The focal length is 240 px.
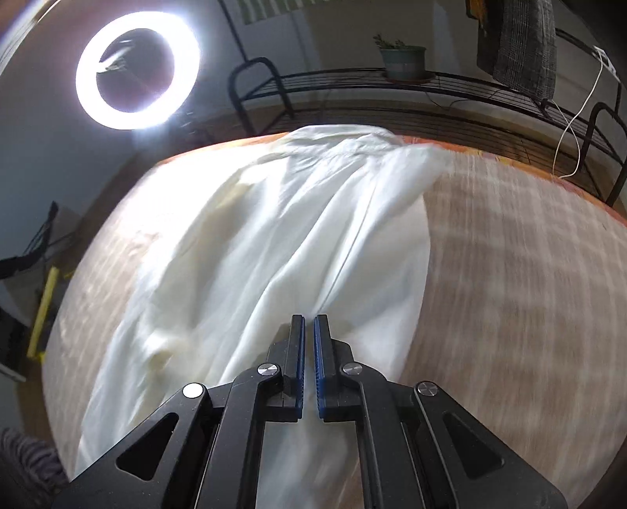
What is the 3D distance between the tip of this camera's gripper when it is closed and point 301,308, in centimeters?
1.1

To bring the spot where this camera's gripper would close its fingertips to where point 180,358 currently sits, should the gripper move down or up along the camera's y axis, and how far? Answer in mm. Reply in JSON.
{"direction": "down", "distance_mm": 31}

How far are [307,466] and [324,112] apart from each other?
1.24 meters

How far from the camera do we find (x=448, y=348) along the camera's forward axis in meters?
0.11

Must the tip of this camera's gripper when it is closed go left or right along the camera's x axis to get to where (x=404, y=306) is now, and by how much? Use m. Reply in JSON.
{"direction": "right", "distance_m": 0.049}

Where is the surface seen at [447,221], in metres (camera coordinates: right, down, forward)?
(0.100, -0.028, 0.152)

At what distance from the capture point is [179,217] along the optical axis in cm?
25.5

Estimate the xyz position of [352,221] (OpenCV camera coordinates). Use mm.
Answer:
(28, -25, 153)

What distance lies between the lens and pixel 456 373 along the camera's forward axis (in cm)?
10.0

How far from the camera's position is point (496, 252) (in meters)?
0.13

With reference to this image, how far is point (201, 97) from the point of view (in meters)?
1.40

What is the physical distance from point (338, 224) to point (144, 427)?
14.7 cm

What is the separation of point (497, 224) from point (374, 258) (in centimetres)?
10.7

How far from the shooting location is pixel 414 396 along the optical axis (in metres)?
0.06

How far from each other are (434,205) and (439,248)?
0.128ft

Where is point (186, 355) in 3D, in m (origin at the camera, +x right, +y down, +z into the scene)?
(-0.083, 0.065, 0.138)

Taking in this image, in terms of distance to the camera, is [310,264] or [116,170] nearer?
[310,264]

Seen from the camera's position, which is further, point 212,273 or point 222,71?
point 222,71

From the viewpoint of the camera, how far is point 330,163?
19.7cm

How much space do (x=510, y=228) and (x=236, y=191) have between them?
0.794 feet

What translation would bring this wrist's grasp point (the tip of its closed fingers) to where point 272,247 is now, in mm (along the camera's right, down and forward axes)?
(-27, -45, 41)

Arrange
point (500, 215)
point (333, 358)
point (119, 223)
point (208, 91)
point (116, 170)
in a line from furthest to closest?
point (116, 170) > point (208, 91) > point (119, 223) > point (500, 215) > point (333, 358)

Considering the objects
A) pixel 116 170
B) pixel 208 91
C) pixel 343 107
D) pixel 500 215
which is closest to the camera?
pixel 500 215

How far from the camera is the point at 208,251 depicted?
7.42 inches

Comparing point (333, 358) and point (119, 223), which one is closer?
point (333, 358)

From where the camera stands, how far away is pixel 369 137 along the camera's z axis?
200 millimetres

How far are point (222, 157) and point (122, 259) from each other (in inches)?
8.11
